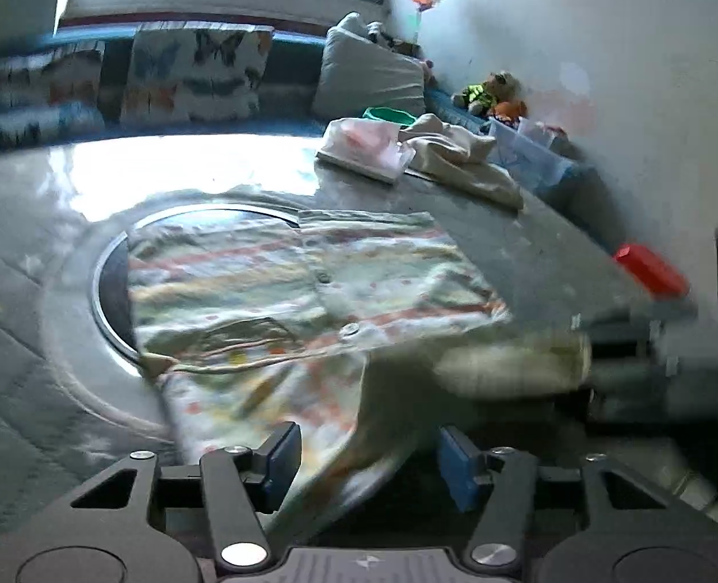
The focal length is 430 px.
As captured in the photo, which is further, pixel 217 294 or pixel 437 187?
pixel 437 187

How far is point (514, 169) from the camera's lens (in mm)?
1708

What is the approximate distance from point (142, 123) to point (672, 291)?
2.069m

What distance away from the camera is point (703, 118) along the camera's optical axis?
1166mm

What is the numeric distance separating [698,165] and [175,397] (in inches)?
72.46

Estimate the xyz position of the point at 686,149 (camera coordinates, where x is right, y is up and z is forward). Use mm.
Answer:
(1287, 601, 1263)

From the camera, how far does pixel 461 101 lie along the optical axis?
2.061 meters

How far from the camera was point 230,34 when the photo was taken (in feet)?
5.059

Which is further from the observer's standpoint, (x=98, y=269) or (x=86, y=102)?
(x=86, y=102)

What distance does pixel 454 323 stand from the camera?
1.179ft

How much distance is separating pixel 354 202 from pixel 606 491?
0.476 m

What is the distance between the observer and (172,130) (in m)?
1.477

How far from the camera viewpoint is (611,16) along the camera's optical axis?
4.520 feet

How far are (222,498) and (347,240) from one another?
1.217 feet

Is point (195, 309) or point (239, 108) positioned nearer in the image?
point (195, 309)

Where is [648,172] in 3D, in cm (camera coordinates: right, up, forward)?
(118.7, 52.4, 143.1)

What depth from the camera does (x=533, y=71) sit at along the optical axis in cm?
180.7

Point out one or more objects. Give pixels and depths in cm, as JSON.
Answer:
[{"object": "small patterned shirt", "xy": [304, 281], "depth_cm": 36.6}, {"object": "beige garment", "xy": [459, 160], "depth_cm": 68.1}, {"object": "folded pink garment", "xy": [367, 146], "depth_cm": 57.6}]
